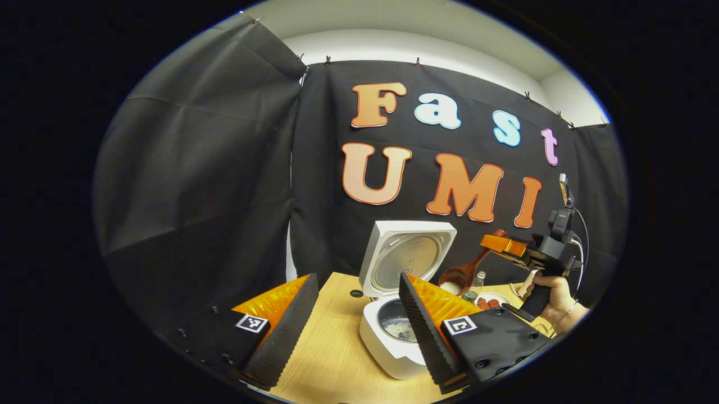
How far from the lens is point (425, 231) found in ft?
1.187

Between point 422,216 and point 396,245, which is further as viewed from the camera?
point 422,216

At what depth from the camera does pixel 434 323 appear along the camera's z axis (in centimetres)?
7.0

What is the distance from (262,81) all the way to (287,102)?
236mm

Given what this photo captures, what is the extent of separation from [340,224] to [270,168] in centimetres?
47.2

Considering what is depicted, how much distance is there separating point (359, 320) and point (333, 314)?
9.0cm

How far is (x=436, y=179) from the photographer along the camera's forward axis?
0.742 m

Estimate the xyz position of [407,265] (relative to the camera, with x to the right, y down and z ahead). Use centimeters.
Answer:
(11.6, 17.1, 40.3)

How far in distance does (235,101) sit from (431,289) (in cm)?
77.3

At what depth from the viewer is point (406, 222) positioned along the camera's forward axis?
1.205 ft

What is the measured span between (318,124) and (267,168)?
14.88 inches

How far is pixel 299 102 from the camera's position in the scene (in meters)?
0.828

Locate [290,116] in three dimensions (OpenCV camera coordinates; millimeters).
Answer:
(-367, -527, 798)

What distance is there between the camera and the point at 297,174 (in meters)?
0.891

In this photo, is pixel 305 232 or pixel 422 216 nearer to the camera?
pixel 422 216

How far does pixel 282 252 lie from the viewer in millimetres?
881

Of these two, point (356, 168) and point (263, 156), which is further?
point (356, 168)

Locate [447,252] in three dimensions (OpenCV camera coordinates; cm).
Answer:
(42.3, 26.3, 76.2)

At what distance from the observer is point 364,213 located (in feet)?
2.801

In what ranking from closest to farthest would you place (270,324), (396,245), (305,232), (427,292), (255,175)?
(270,324), (427,292), (396,245), (255,175), (305,232)

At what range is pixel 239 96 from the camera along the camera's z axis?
43.4 centimetres

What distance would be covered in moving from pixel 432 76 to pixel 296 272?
1535 millimetres

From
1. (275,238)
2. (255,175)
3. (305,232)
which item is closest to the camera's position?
(255,175)
